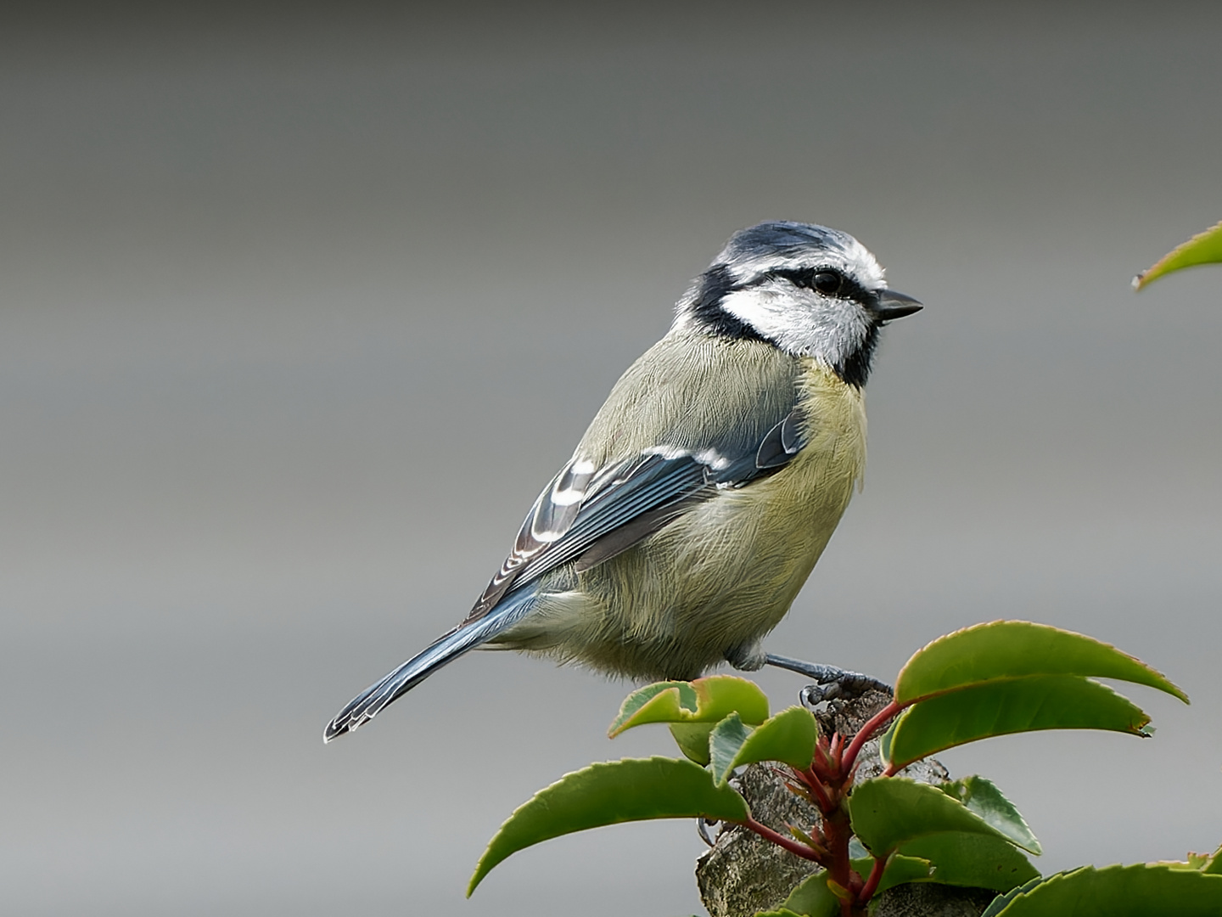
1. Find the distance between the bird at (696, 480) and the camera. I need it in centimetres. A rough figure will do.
27 cm
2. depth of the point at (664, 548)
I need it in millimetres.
264 mm
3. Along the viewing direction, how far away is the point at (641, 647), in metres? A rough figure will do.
0.26 m
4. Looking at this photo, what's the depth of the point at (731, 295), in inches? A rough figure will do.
12 in
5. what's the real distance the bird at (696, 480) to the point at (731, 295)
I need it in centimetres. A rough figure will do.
4 cm
